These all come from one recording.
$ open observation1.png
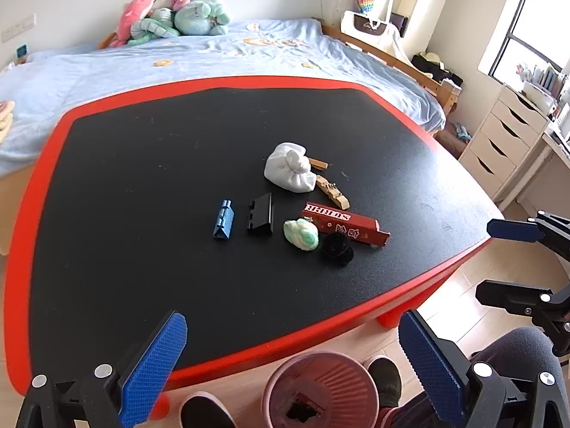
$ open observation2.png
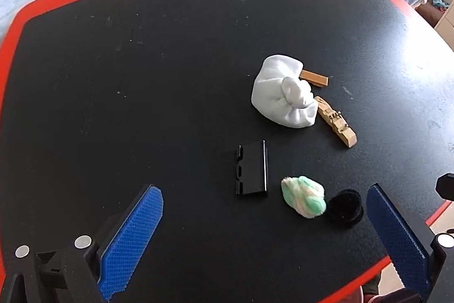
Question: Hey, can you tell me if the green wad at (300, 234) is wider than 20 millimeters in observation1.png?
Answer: Yes

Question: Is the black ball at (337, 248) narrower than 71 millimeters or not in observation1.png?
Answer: Yes

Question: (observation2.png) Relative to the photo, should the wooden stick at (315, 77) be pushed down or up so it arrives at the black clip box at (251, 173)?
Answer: Down

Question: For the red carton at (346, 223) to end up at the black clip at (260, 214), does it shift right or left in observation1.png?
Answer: Left

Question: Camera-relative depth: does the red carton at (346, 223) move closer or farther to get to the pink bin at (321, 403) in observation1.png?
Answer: Farther

